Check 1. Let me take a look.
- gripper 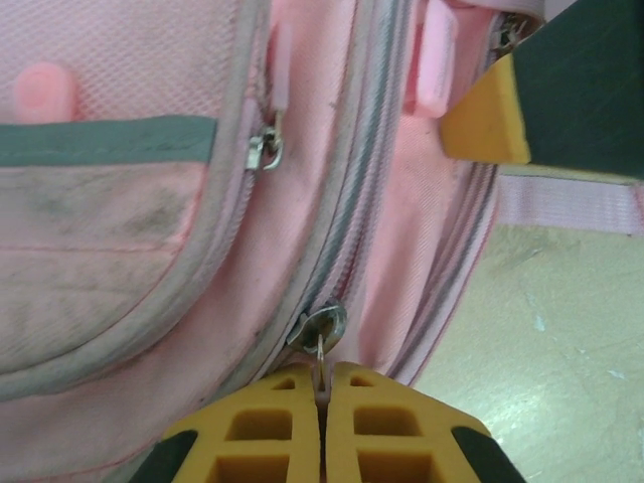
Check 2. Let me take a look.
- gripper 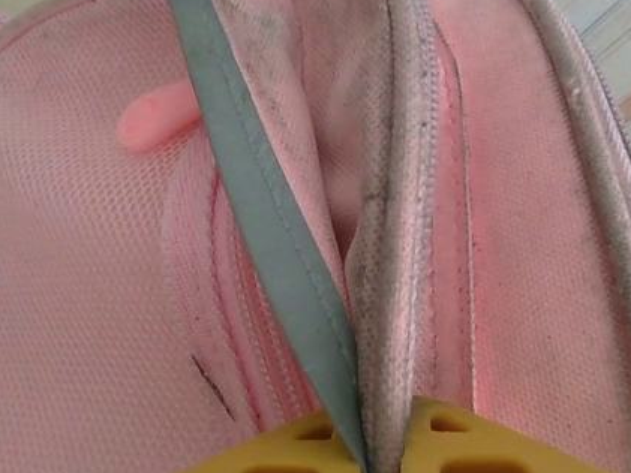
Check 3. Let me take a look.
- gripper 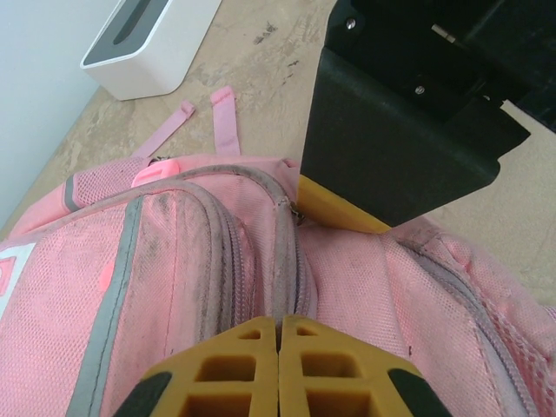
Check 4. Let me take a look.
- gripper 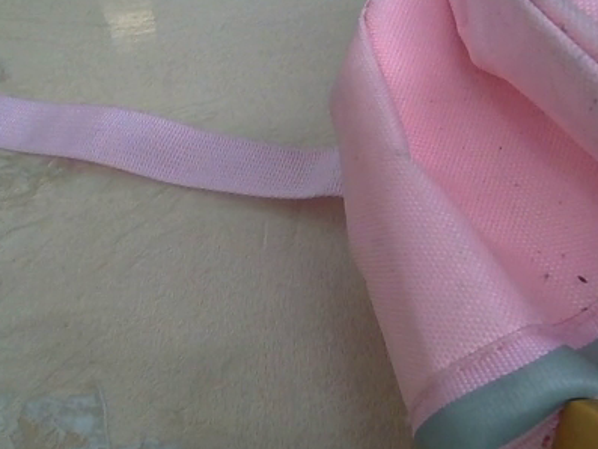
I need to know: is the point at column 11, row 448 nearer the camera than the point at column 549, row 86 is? no
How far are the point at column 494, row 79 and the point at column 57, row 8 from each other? 20.9 centimetres
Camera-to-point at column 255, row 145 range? 20.7 centimetres
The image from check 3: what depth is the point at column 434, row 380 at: 11.2 centimetres
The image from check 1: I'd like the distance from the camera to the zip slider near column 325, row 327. 10.2 centimetres
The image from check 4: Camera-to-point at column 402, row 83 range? 13.2 centimetres
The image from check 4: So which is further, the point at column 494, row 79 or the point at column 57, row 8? the point at column 57, row 8
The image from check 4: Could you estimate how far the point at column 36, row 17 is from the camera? 25.2 centimetres
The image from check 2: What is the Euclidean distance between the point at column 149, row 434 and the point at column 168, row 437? 0.4 centimetres
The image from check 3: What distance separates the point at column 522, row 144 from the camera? 20.7 centimetres
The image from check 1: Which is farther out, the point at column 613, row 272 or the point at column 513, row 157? the point at column 613, row 272
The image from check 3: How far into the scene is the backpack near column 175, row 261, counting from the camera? 14.0 centimetres
